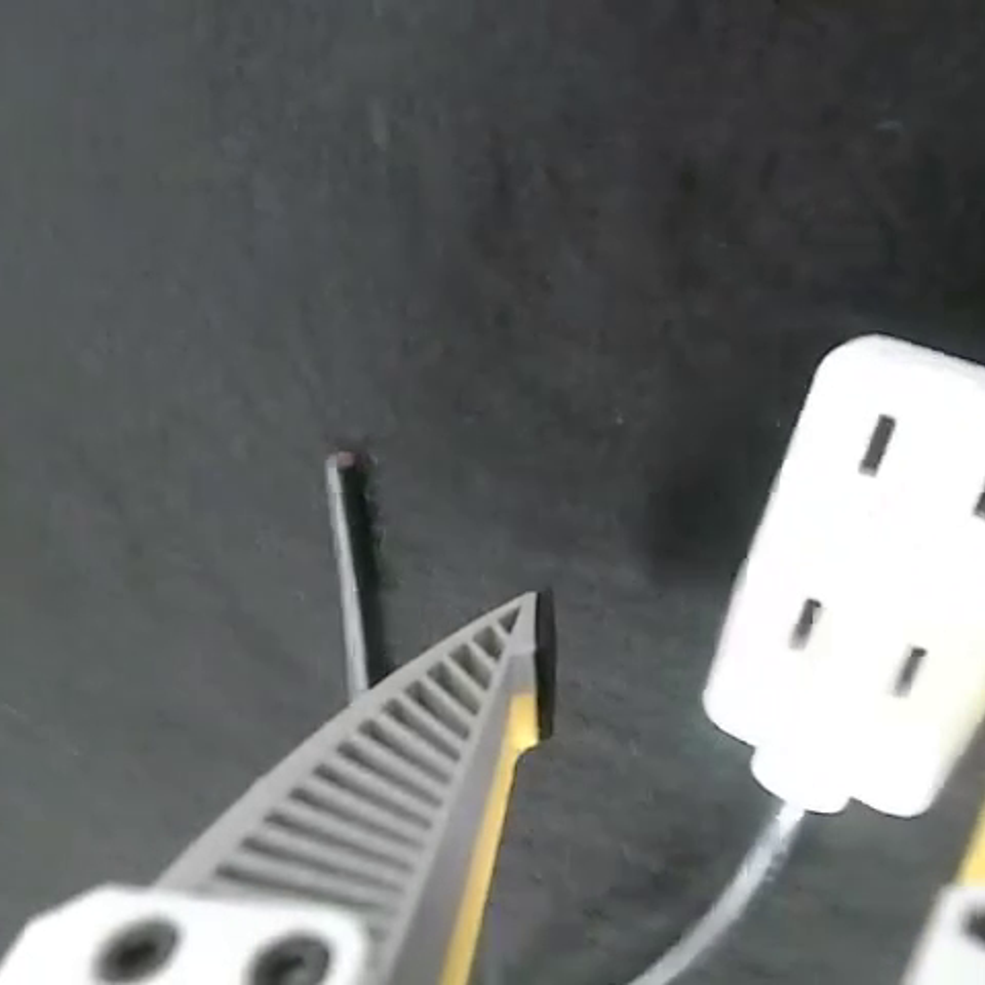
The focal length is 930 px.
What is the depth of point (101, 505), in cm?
19.6
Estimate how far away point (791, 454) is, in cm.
11.8
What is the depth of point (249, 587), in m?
0.183
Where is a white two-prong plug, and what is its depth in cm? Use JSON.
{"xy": [940, 481], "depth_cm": 11.2}
